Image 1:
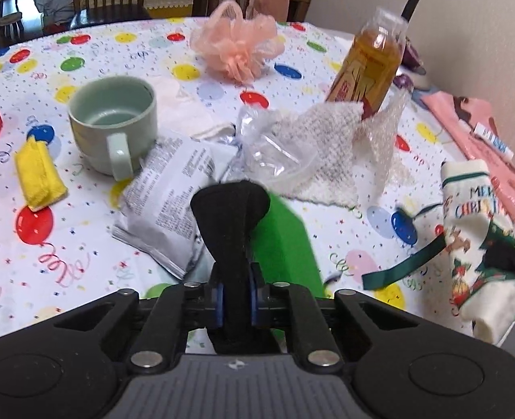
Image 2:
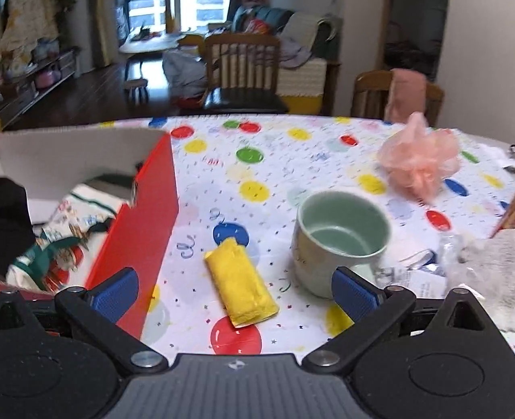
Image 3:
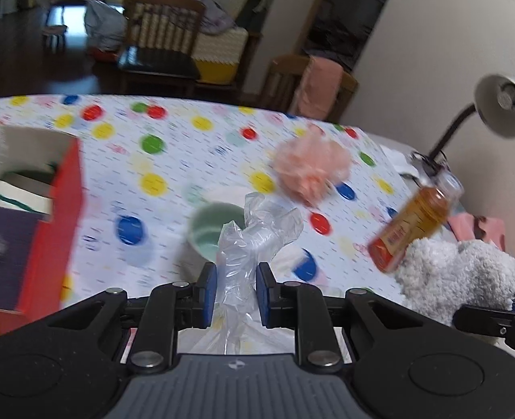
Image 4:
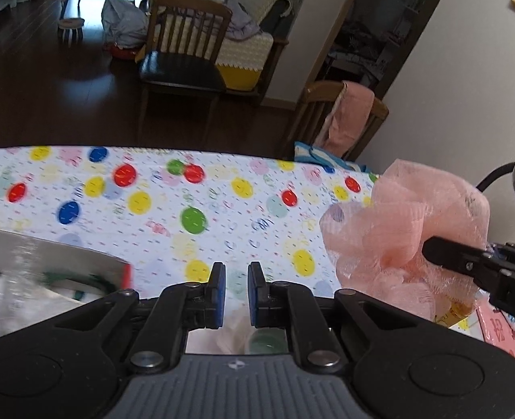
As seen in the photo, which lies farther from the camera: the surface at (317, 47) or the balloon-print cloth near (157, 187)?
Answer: The surface at (317, 47) is the farther one.
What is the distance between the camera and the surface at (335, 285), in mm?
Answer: 495 millimetres from the camera.
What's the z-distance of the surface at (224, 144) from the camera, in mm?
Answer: Roughly 1753 millimetres from the viewpoint.
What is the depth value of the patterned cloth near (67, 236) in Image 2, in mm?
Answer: Roughly 228 millimetres.
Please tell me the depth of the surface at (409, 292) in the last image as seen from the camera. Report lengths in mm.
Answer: Close to 186 millimetres.
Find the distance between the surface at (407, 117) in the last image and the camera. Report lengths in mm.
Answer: The surface at (407, 117) in the last image sits about 1063 millimetres away.
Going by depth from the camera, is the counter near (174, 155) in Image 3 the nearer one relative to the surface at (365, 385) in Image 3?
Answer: Nope.
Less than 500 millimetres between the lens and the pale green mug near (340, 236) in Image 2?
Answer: Yep.
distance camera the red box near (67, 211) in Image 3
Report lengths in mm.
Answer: I'd estimate 275 millimetres.
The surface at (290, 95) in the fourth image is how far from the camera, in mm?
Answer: Around 2214 millimetres.
